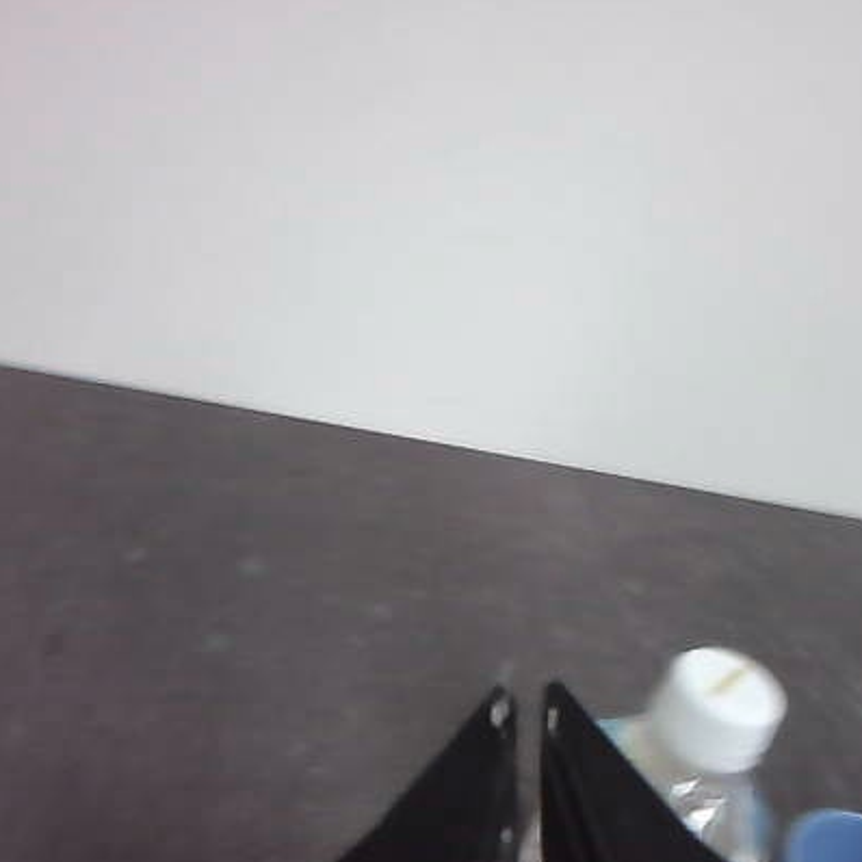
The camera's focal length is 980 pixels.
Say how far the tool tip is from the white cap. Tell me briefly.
My estimate: 14.6 cm.

